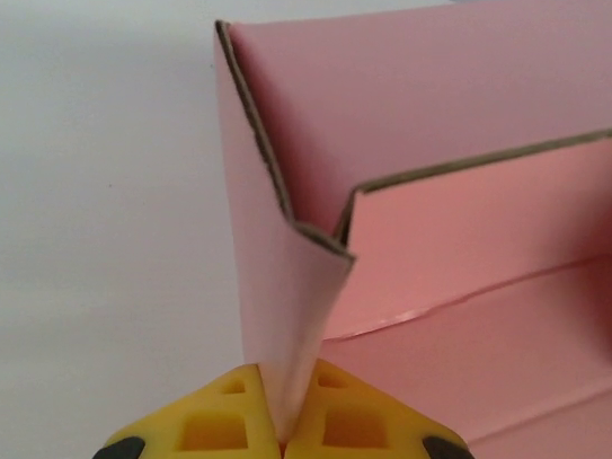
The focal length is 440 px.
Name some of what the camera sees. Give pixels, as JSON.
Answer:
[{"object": "box", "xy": [469, 104]}]

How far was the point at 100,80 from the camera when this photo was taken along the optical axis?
271 millimetres

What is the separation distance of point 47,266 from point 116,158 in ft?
0.25

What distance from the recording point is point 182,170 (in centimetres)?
27.4

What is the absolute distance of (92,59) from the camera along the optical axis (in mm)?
275

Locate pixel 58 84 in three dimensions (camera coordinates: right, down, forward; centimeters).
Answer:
(-15.0, -8.8, 25.7)

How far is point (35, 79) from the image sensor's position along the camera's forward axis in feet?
0.82

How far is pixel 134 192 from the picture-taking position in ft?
0.83

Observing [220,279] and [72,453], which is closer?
[72,453]

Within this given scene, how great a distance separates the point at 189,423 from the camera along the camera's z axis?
6.8cm

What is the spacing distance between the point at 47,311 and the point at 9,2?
198mm

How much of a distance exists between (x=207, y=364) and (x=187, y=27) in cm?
24.1

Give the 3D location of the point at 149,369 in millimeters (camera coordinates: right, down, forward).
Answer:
(-80, 71, 220)

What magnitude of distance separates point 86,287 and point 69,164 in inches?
2.85

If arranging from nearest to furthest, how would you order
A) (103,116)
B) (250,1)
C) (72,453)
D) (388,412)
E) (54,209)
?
(388,412)
(72,453)
(54,209)
(103,116)
(250,1)

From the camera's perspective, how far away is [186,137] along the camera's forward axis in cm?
28.5

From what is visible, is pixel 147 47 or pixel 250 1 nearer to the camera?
pixel 147 47

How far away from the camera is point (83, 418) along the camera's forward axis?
19.8cm
